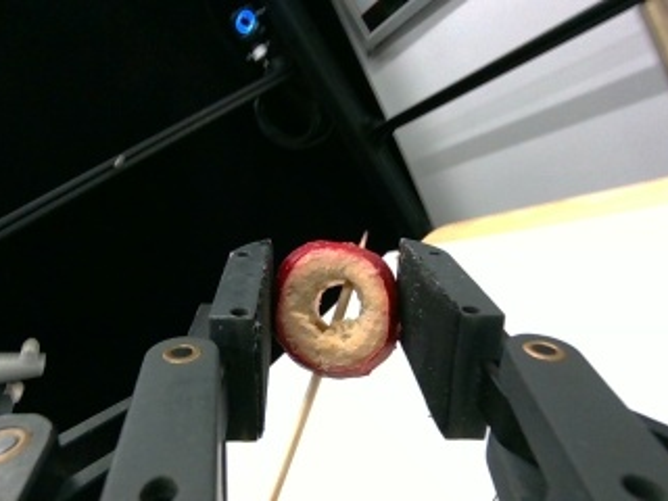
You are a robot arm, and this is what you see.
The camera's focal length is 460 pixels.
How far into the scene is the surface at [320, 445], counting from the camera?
About 32.9 centimeters
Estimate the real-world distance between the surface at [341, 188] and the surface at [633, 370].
About 131.4 centimeters
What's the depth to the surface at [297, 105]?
About 145.7 centimeters
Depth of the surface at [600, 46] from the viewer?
About 128.2 centimeters
